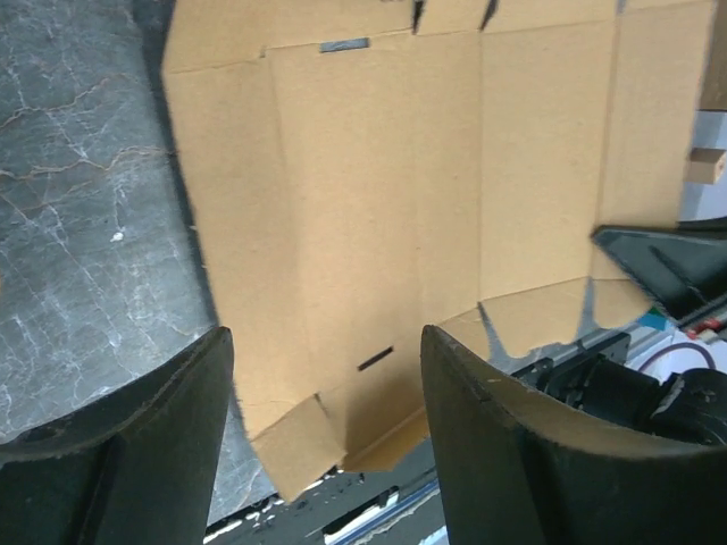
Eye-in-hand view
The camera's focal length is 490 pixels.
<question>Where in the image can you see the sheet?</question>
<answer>[376, 170]</answer>
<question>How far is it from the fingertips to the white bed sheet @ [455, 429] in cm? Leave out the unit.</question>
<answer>no white bed sheet in view</answer>
